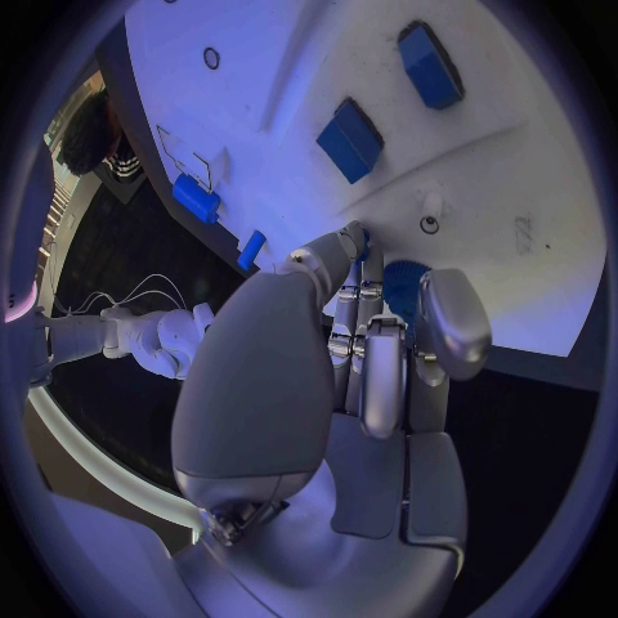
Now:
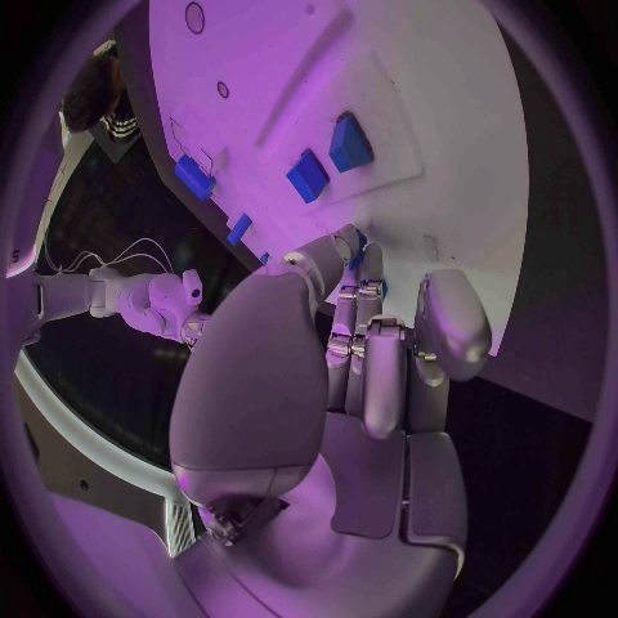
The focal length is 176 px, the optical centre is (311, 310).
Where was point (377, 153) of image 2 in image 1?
[469, 87]
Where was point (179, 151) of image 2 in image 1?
[175, 169]
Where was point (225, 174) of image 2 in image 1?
[229, 186]
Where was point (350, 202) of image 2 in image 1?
[411, 181]
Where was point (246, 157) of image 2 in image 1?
[251, 153]
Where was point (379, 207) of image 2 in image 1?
[456, 183]
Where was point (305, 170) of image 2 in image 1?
[350, 125]
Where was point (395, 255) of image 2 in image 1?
[472, 252]
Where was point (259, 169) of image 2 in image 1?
[269, 164]
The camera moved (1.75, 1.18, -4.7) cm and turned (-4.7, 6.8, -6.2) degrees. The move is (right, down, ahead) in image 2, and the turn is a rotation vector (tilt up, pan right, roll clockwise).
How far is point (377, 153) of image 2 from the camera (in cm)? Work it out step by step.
Same point in image 1: (469, 87)
Lens distortion: too large to triangulate
Estimated depth ~ 7.1 cm
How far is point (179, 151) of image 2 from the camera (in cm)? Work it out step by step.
Same point in image 1: (175, 169)
Lens distortion: too large to triangulate
Estimated depth ~ 18.9 cm
